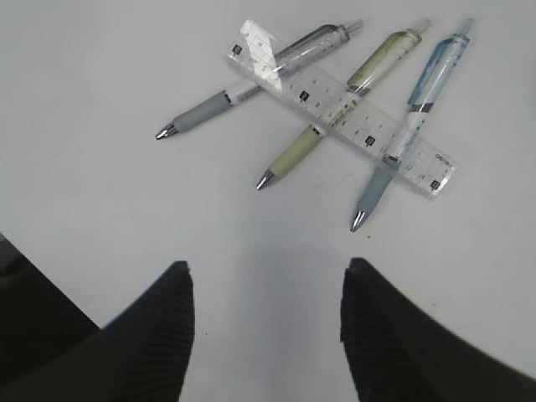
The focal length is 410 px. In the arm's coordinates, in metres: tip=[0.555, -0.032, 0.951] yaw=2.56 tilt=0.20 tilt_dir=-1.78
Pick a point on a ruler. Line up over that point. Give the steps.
Ruler: pixel (366, 132)
Going straight down, the gripper lands at: (278, 168)
Offset right in the image ≈ 0.056 m
Offset up in the image ≈ 0.025 m
Image right, in the arm's axes = (cos(yaw), sin(yaw)) = (cos(2.56), sin(2.56)) = (-0.836, 0.549)
Image up, in the arm's axes = (-sin(yaw), cos(yaw)) = (-0.549, -0.836)
Move = offset right × image right + offset up × image up = 0.056 × (-0.836, 0.549) + 0.025 × (-0.549, -0.836) = (-0.061, 0.010) m
Target = tip + move = (0.555, -0.032) + (-0.061, 0.010) = (0.494, -0.022) m
Length of the move = √((-0.061)² + 0.010²) = 0.062 m
Lined up before moving (within 0.02 m)? 0.062 ≥ 0.02, so no
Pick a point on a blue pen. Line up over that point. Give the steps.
Blue pen: pixel (378, 180)
Going straight down, the gripper lands at: (278, 168)
Offset right in the image ≈ 0.065 m
Offset up in the image ≈ -0.006 m
Image right, in the arm's axes = (cos(yaw), sin(yaw)) = (cos(2.56), sin(2.56)) = (-0.836, 0.549)
Image up, in the arm's axes = (-sin(yaw), cos(yaw)) = (-0.549, -0.836)
Move = offset right × image right + offset up × image up = 0.065 × (-0.836, 0.549) + (-0.006) × (-0.549, -0.836) = (-0.051, 0.041) m
Target = tip + move = (0.555, -0.032) + (-0.051, 0.041) = (0.504, 0.009) m
Length of the move = √((-0.051)² + 0.041²) = 0.065 m
Lined up before moving (within 0.02 m)? 0.065 ≥ 0.02, so no
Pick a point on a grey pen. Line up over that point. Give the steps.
Grey pen: pixel (219, 105)
Going straight down, the gripper lands at: (278, 168)
Offset right in the image ≈ -0.038 m
Offset up in the image ≈ 0.042 m
Image right, in the arm's axes = (cos(yaw), sin(yaw)) = (cos(2.56), sin(2.56)) = (-0.836, 0.549)
Image up, in the arm's axes = (-sin(yaw), cos(yaw)) = (-0.549, -0.836)
Move = offset right × image right + offset up × image up = -0.038 × (-0.836, 0.549) + 0.042 × (-0.549, -0.836) = (0.009, -0.056) m
Target = tip + move = (0.555, -0.032) + (0.009, -0.056) = (0.564, -0.088) m
Length of the move = √(0.009² + (-0.056)²) = 0.057 m
Lined up before moving (within 0.02 m)? 0.057 ≥ 0.02, so no
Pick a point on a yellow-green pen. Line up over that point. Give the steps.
Yellow-green pen: pixel (295, 149)
Going straight down, the gripper lands at: (278, 168)
Offset right in the image ≈ 0.011 m
Offset up in the image ≈ 0.013 m
Image right, in the arm's axes = (cos(yaw), sin(yaw)) = (cos(2.56), sin(2.56)) = (-0.836, 0.549)
Image up, in the arm's axes = (-sin(yaw), cos(yaw)) = (-0.549, -0.836)
Move = offset right × image right + offset up × image up = 0.011 × (-0.836, 0.549) + 0.013 × (-0.549, -0.836) = (-0.016, -0.005) m
Target = tip + move = (0.555, -0.032) + (-0.016, -0.005) = (0.539, -0.037) m
Length of the move = √((-0.016)² + (-0.005)²) = 0.017 m
Lined up before moving (within 0.02 m)? 0.017 < 0.02, so yes
